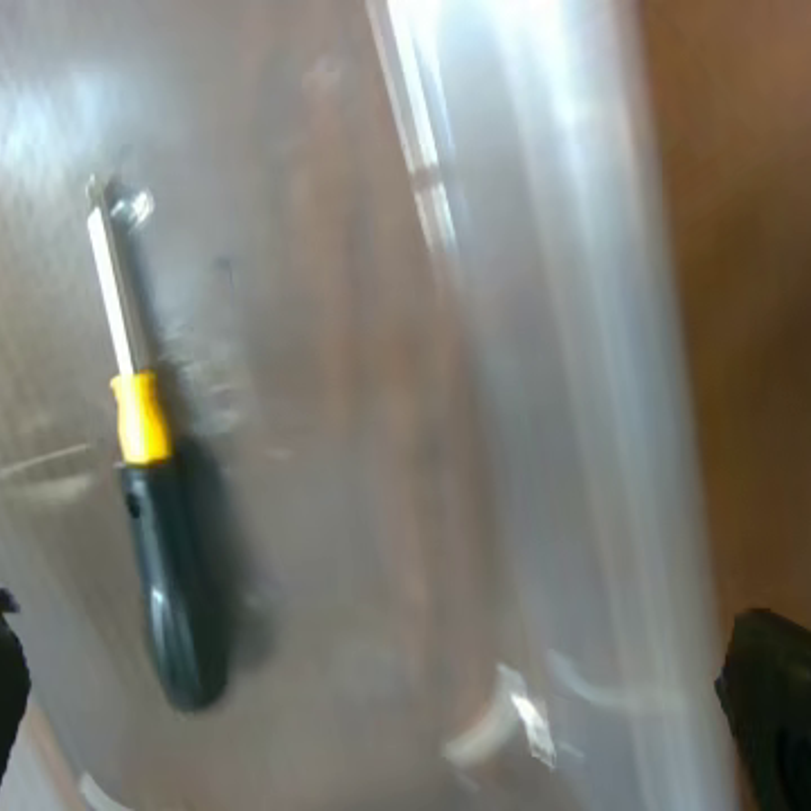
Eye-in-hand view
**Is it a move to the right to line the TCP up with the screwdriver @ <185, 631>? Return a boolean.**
false

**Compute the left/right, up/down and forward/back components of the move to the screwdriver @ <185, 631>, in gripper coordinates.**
left by 5.4 centimeters, down by 7.9 centimeters, forward by 9.4 centimeters

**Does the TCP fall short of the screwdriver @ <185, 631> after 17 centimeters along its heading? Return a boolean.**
false

